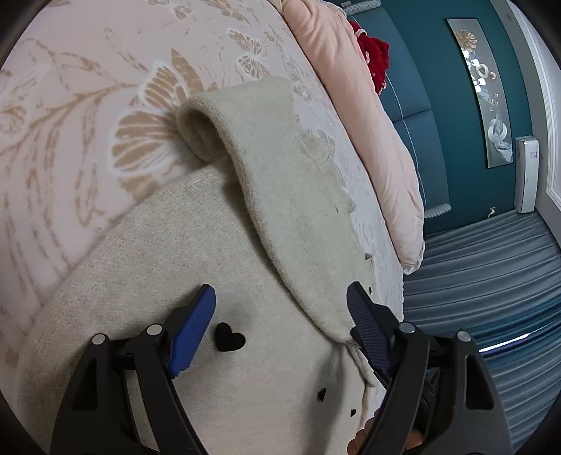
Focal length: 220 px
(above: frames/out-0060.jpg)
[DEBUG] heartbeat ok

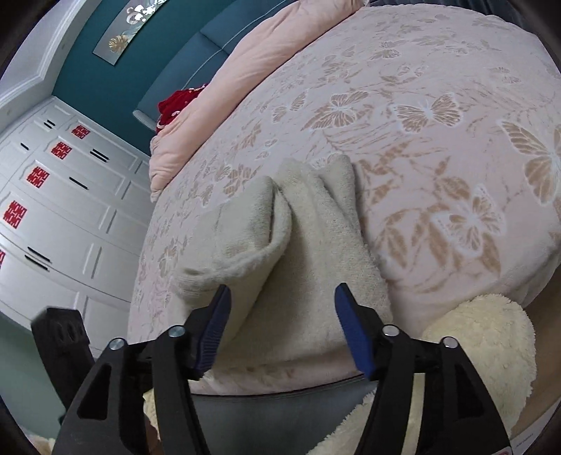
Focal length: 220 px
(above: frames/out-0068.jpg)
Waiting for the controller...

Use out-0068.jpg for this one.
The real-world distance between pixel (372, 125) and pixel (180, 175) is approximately 972 mm.
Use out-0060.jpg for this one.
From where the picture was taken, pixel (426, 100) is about 1164 mm away.
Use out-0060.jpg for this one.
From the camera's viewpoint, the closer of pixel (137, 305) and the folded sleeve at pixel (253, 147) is pixel (137, 305).
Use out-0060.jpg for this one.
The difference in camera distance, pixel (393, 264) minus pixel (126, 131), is 967 mm.
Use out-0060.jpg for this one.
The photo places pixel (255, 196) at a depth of 141 mm.
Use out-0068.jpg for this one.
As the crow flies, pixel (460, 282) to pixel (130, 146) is 2701 mm.
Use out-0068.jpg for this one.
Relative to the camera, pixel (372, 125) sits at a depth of 271 mm.
